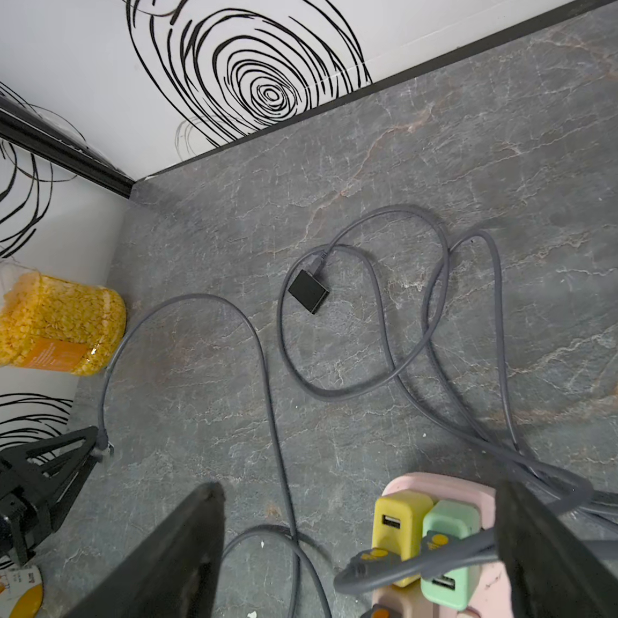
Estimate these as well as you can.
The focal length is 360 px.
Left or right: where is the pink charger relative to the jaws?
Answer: Right
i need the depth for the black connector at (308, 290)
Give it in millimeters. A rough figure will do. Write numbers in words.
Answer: Three hundred seventy-nine millimetres
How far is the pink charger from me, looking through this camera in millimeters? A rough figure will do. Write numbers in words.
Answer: Two hundred forty millimetres
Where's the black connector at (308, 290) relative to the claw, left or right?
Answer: Left
